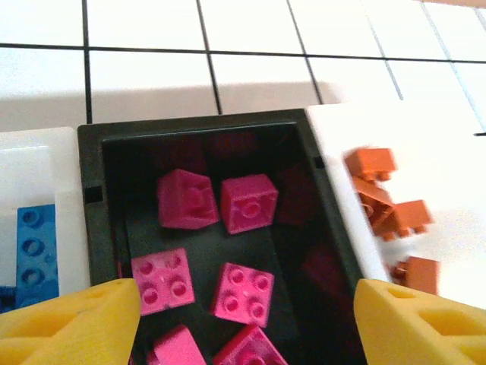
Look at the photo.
> For alignment with the black tray at (190, 123), how should the TCP move sideways and vertically in the tool frame (centimeters)?
Shift it 2.8cm to the left and 3.3cm up.
> how far to the blue brick at (34, 243) from the fingertips
I need it in centimeters.
The gap is 13.6cm.
